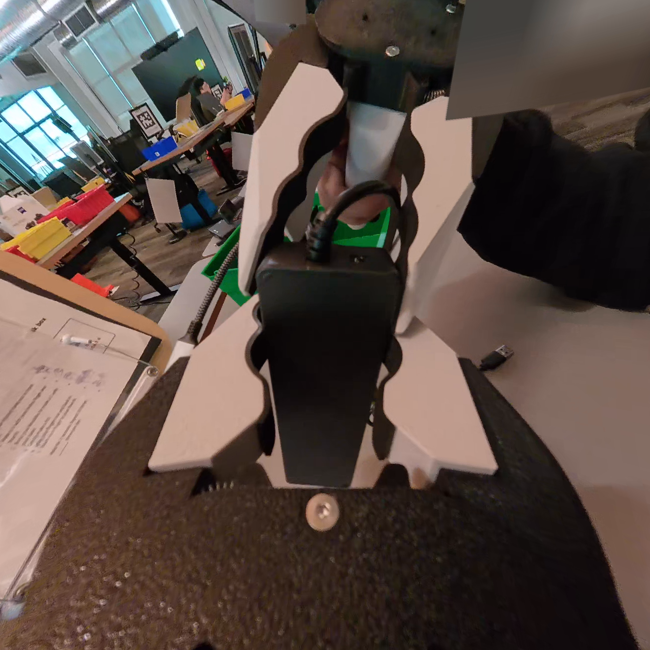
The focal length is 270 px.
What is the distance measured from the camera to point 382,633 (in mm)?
38

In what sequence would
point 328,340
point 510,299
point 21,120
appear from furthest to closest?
point 21,120, point 510,299, point 328,340

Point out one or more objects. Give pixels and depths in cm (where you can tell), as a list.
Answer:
- loose USB plug (497, 355): 28.6 cm
- flat black USB hub (327, 351): 10.5 cm
- white table (562, 404): 24.6 cm
- printed sheet (52, 404): 26.7 cm
- green bin (228, 278)
- braided cable (211, 288)

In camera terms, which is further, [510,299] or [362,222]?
[510,299]

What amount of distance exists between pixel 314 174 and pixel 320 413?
0.115 metres

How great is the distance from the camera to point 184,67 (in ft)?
16.202

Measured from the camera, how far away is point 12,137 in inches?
191.31

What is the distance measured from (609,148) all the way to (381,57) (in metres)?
0.279

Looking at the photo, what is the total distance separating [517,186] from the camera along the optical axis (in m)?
0.235

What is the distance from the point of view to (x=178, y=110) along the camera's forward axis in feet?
9.185

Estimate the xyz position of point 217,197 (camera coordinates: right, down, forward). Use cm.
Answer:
(-156.2, -185.1, 395.0)

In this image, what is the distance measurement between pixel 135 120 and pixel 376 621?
187.44 inches

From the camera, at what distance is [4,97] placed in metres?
4.909

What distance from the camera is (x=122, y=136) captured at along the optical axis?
3.417 metres

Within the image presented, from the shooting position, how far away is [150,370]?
0.326 meters

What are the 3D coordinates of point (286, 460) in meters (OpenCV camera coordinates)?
(-0.020, 0.070, 0.142)

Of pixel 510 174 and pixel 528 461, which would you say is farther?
pixel 510 174

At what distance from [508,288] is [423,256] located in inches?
12.67
